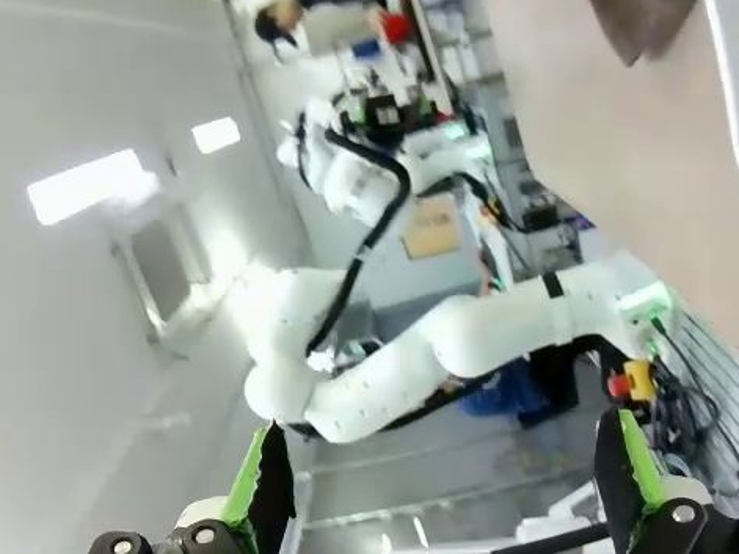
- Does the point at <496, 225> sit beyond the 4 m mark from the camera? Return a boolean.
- False
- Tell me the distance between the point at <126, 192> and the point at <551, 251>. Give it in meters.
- 2.21 m
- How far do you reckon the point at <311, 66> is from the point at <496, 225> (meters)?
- 4.07 m
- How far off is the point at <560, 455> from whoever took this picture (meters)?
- 3.41 m
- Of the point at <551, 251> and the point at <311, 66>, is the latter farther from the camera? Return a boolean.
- True
